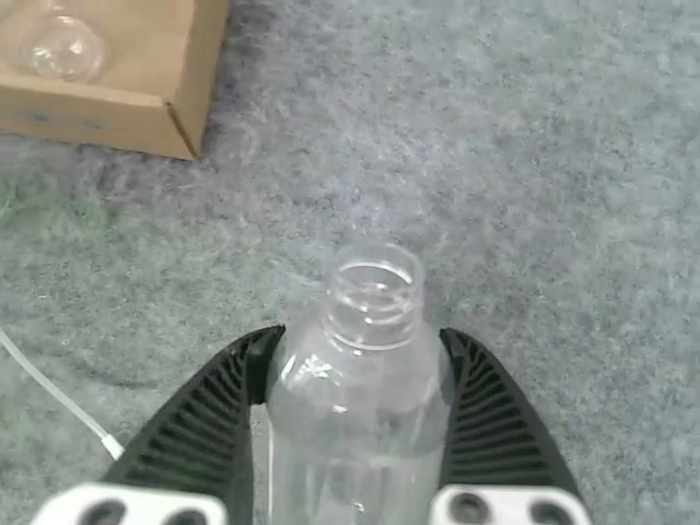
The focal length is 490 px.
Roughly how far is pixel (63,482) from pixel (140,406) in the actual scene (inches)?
1.7
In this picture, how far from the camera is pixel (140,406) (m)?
0.219
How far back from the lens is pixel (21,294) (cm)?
22.4
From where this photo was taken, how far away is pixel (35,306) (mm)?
224
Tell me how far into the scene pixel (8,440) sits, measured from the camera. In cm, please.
21.3
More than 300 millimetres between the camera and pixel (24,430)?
no
